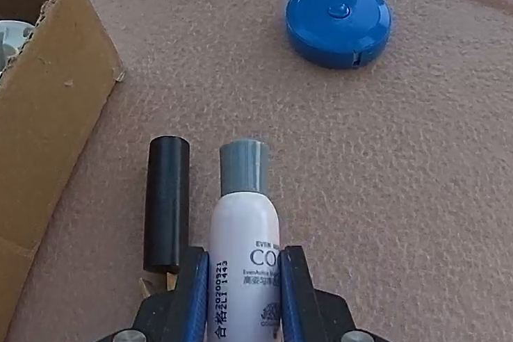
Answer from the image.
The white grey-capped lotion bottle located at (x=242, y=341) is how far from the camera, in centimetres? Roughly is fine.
10 cm.
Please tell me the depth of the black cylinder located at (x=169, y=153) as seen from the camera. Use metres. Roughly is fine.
0.16 m.
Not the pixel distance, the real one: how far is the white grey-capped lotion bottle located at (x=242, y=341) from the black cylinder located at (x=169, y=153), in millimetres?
81 mm.
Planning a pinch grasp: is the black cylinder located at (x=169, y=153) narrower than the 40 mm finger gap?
Yes.
